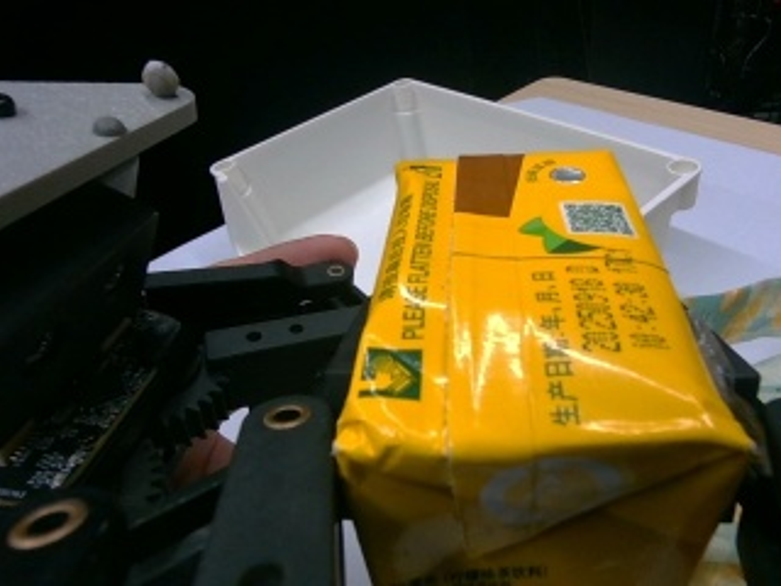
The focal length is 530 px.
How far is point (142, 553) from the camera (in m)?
0.07
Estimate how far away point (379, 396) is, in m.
0.07
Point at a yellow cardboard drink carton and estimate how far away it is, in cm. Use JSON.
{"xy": [543, 443], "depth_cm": 6.4}
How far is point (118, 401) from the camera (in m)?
0.10
